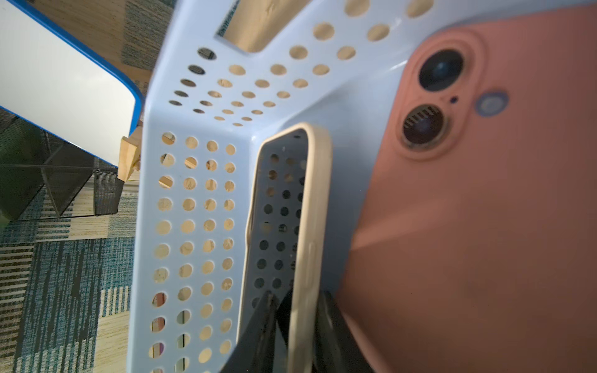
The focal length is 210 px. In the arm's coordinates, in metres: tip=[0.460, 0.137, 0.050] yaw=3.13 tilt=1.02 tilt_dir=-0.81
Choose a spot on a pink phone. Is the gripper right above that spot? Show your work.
Pink phone: at (469, 289)
Going straight down, the gripper lands at: (327, 295)
Gap right in the image ≈ 0.060 m
Gap up in the image ≈ 0.015 m
Image right, in the arm's axes = (cos(yaw), sin(yaw)) = (cos(3.13), sin(3.13)) = (-1.000, 0.012)
Image up, in the arm's axes = (-sin(yaw), cos(yaw)) = (-0.012, -1.000)
Move = gap right × image right + gap up × image up = 0.060 × (-1.000, 0.012) + 0.015 × (-0.012, -1.000) = (-0.060, -0.014) m
New position = tip + move = (0.460, 0.137) + (-0.060, -0.014) = (0.400, 0.123) m
Length of the move = √((-0.060)² + (-0.014)²) = 0.062 m
Lined up (within 0.02 m)? 0.062 ≥ 0.02, so no
